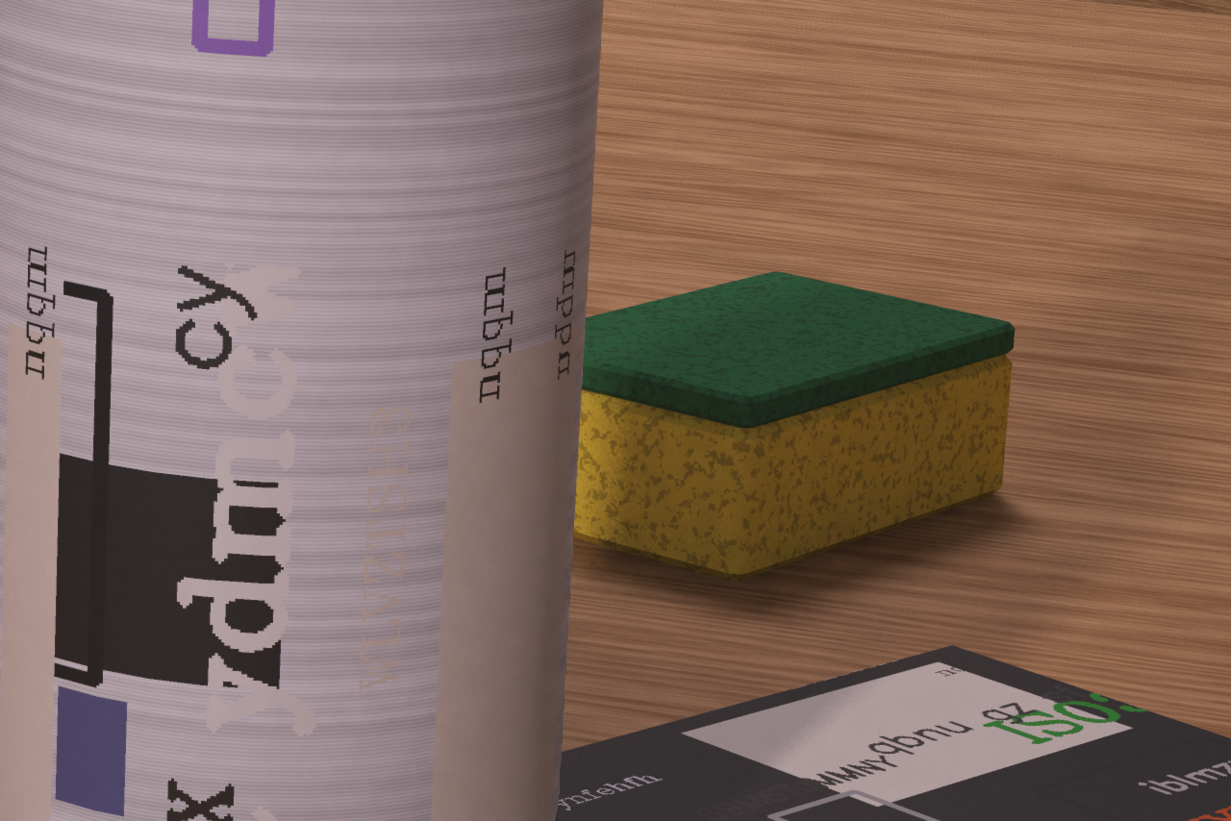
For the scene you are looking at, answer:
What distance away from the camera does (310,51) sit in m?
0.485

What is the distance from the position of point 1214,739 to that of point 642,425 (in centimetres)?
17.4

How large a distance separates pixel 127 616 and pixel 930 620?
0.290 meters

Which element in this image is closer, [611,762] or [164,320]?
[164,320]

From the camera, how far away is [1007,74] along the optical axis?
4.364ft

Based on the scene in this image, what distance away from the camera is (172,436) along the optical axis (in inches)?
19.59

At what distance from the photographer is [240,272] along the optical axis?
0.492m

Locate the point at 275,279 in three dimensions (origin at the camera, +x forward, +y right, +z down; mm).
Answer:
(492, -39, -15)

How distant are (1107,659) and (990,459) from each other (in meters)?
0.100

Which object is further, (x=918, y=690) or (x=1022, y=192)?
(x=1022, y=192)

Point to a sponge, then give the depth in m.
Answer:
(783, 421), 0.788 m

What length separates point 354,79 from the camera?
0.487 m

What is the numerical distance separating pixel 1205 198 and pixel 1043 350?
0.196 meters

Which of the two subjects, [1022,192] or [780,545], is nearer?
[780,545]

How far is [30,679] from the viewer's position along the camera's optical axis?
51.5 centimetres

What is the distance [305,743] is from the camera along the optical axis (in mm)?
507

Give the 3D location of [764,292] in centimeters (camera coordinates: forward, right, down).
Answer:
(85.9, 3.0, -2.4)

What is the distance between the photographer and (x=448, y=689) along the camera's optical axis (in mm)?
513
